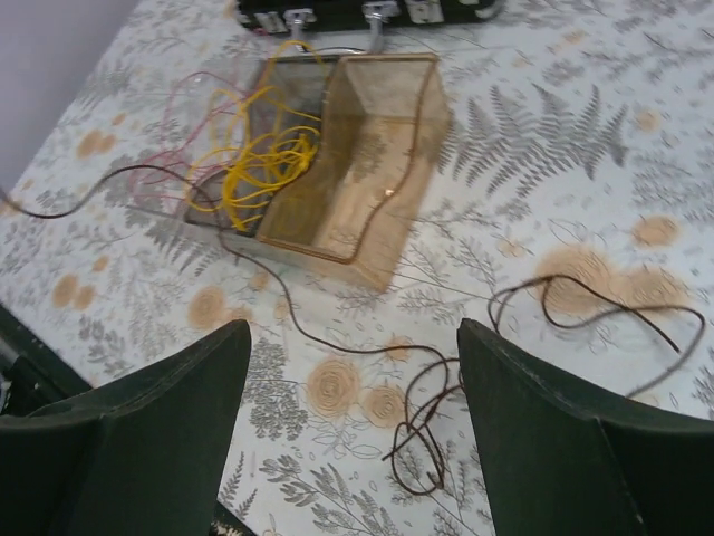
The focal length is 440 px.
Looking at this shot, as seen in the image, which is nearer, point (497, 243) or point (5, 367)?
point (497, 243)

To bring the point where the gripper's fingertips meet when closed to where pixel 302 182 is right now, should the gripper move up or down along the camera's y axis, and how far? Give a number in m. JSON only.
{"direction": "up", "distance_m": 0.086}

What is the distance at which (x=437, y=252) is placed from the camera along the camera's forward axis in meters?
0.313

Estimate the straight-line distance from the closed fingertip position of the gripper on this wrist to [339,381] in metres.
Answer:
0.168

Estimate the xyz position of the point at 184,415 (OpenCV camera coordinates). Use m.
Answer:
(-0.037, 0.031, 0.094)

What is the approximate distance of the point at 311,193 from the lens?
340mm

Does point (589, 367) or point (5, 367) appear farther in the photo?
point (5, 367)

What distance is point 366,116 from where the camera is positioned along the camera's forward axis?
38.6cm

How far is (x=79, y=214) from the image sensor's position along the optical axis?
0.527 m

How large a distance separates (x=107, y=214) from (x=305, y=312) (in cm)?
31.2

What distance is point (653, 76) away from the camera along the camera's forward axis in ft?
0.968

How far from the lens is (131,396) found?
81 millimetres

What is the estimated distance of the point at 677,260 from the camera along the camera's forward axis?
0.816 feet

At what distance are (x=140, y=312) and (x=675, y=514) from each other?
1.447 feet

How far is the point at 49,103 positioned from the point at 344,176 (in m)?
0.591

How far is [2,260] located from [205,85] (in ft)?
1.155

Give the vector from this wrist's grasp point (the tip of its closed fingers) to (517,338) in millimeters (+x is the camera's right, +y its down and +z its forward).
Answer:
(100, 21, 120)

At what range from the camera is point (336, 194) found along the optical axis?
366mm

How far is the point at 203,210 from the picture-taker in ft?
1.123

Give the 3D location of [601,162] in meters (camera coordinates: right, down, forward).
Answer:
(0.162, -0.073, 0.288)

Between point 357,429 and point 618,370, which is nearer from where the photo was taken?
point 618,370

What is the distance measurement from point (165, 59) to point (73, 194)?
0.708 ft

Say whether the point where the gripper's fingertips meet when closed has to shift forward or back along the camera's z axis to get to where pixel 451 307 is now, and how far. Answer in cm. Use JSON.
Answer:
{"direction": "forward", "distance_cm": 14.5}

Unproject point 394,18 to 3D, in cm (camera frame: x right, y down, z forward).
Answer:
(3.4, -23.3, 39.9)

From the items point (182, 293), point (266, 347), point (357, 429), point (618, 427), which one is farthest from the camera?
point (182, 293)

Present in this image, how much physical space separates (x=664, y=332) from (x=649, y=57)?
0.196 m

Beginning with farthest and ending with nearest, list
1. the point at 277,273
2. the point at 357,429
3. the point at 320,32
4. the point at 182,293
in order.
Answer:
the point at 320,32, the point at 182,293, the point at 277,273, the point at 357,429
